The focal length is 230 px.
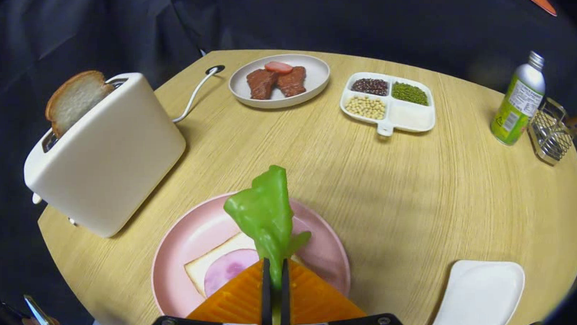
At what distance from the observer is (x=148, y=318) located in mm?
184

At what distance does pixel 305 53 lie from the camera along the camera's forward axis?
56.9 centimetres

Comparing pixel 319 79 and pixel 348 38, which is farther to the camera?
pixel 348 38

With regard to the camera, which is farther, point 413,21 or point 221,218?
point 413,21

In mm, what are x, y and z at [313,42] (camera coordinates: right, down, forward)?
(84, -445, 664)

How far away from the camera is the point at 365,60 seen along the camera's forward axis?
0.50m

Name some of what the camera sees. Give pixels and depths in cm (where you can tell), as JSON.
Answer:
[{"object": "wire basket", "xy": [553, 131]}, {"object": "bread slice", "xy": [74, 98]}, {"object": "pink plate", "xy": [171, 258], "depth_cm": 21.1}, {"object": "leafy greens", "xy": [265, 213]}, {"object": "cream toaster", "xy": [113, 158], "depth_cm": 22.9}, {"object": "white tray", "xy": [476, 304]}]

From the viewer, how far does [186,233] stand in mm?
236

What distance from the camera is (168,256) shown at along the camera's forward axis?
21.0 centimetres

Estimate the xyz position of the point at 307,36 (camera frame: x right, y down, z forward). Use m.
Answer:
(0.066, -0.468, 0.654)

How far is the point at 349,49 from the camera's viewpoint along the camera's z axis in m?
0.62

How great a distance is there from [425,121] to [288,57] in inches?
13.67

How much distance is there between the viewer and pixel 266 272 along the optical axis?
120mm

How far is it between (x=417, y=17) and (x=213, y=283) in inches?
28.22

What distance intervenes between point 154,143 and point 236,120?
0.16 meters

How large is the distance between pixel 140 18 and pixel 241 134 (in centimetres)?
86.0

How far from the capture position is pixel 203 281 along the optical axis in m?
0.19

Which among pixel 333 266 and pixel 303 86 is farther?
pixel 303 86
